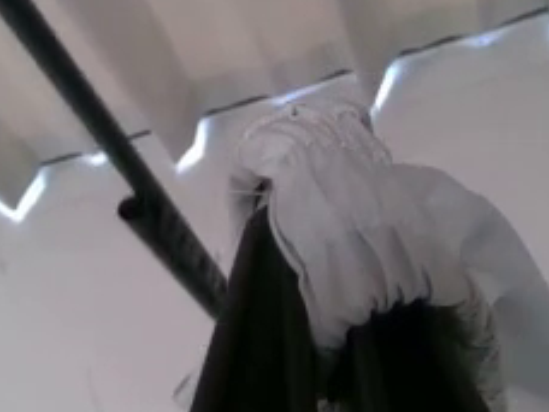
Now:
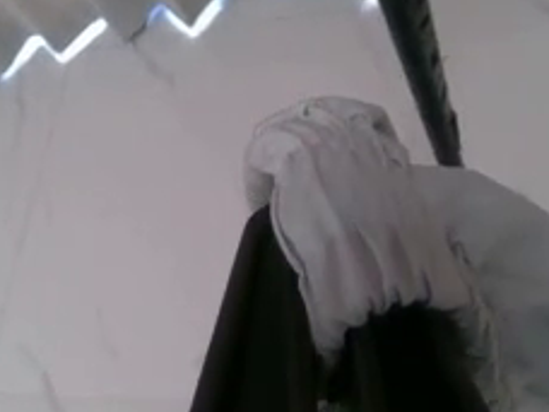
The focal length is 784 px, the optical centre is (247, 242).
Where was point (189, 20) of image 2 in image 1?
[11, 204]
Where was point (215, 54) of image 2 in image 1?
[42, 234]
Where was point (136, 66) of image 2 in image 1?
out of view
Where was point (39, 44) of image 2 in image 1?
out of view
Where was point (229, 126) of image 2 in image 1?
[65, 304]
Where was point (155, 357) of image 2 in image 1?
out of view
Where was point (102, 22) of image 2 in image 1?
out of view
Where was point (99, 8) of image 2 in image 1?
out of view
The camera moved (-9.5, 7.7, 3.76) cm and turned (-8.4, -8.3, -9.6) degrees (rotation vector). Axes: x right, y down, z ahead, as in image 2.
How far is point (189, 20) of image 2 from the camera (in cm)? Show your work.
In image 1: (11, 204)
Lens distortion: small
Without the rotation = (11, 204) rotated by (8.4, 8.3, 9.6) degrees = (146, 61)
Parallax in x = 146 - 189 = -43 px
Pixels from centre = 146 - 247 = -101 px
Depth = (focal length * move right - pixels from centre * move ahead) / parallax = (784 * (-9.5) - (-101) * 3.76) / (-43) = (-7448 - (-379.76)) / (-43) = -7068.24 / (-43) = 164.4 cm
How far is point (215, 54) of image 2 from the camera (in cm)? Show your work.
In image 1: (42, 234)
Lens distortion: small
Without the rotation = (42, 234) rotated by (8.4, 8.3, 9.6) degrees = (171, 96)
Parallax in x = 171 - 215 = -44 px
Pixels from centre = 171 - 247 = -76 px
Depth = (focal length * move right - pixels from centre * move ahead) / parallax = (784 * (-9.5) - (-76) * 3.76) / (-44) = (-7448 - (-285.76)) / (-44) = -7162.24 / (-44) = 162.8 cm
